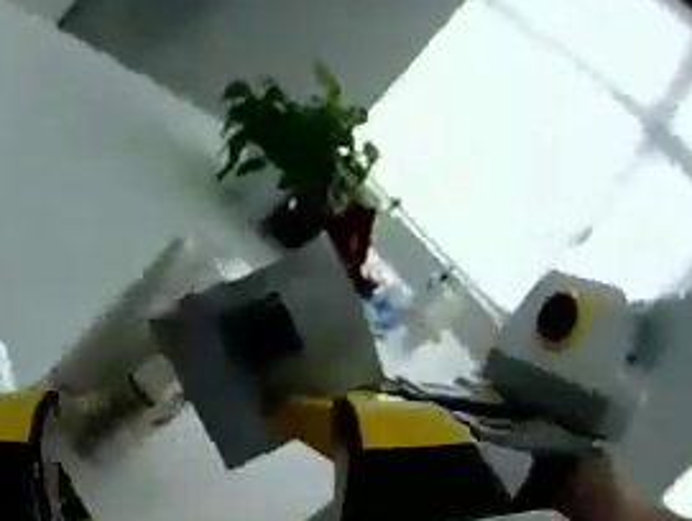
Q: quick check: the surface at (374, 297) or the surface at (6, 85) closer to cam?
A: The surface at (6, 85)
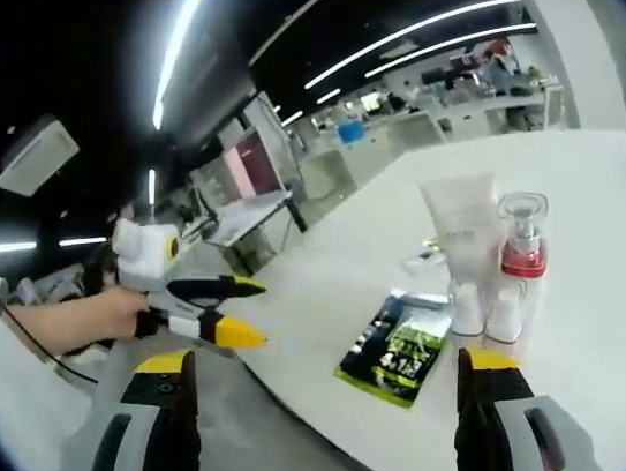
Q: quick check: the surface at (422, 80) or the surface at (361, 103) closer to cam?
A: The surface at (422, 80)
